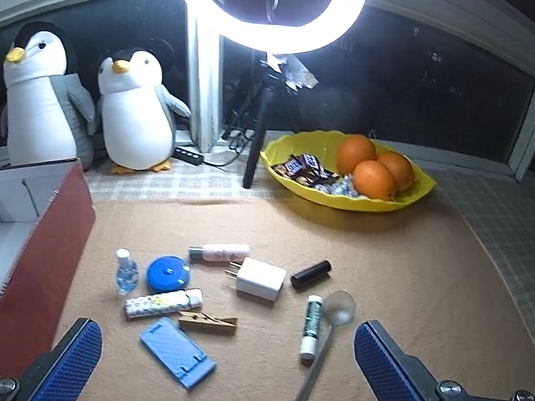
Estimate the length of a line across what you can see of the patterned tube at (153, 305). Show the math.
Real size ≈ 8.4 cm
Endpoints: (124, 310), (202, 298)
Size in pixels = √((202 - 124)² + (310 - 298)²) = 79 px
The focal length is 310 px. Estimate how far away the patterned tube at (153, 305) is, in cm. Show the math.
Distance = focal length · real size / size in pixels = 310 · 8.4 / 79 = 33.0 cm
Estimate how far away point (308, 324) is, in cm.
29.4
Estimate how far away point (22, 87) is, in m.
0.384
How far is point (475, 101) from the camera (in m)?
0.508
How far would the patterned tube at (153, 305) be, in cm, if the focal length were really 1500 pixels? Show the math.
Distance = focal length · real size / size in pixels = 1500 · 8.4 / 79 = 159.5 cm
